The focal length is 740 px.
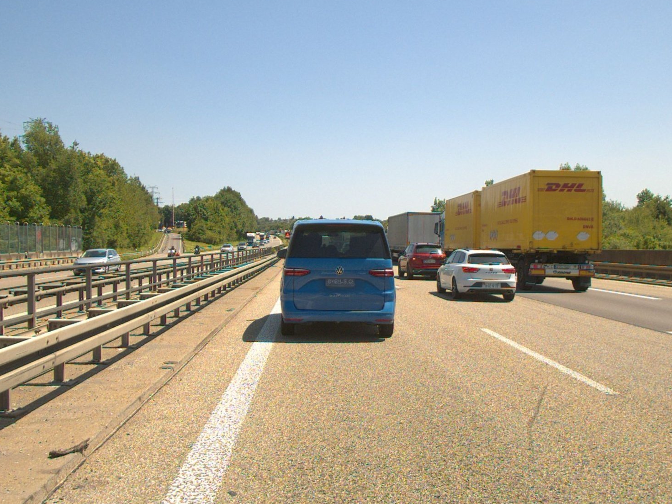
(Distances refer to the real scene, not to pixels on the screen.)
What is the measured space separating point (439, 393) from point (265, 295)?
13616mm

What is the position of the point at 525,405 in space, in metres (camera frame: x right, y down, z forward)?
(1.80, 1.39, 7.04)

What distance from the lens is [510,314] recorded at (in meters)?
16.5

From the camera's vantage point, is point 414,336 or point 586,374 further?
point 414,336

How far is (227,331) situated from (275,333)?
2.74 ft

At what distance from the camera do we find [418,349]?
10.8 meters

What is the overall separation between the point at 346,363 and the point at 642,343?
5.48 metres

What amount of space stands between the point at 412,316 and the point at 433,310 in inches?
69.1

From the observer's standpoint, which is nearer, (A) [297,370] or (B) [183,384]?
(B) [183,384]

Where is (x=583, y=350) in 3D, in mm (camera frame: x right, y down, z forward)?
(3645, 1388, 10929)

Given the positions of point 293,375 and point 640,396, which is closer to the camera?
point 640,396

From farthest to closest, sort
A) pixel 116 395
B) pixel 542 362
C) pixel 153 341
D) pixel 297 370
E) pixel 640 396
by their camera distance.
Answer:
pixel 153 341, pixel 542 362, pixel 297 370, pixel 640 396, pixel 116 395

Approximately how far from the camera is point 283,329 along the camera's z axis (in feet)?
42.4

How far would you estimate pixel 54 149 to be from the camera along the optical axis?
7847 centimetres

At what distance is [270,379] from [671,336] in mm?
8099

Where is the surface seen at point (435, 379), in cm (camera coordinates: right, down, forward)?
(112, 136, 831)

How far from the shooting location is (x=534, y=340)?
39.3ft

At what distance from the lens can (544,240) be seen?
25.6m

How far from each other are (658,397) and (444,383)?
216cm

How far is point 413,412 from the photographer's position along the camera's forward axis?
22.1 ft

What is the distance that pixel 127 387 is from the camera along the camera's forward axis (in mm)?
7228

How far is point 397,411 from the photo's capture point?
664 cm

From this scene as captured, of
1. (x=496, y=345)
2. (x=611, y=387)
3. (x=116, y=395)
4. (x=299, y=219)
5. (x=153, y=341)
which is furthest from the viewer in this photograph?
(x=299, y=219)
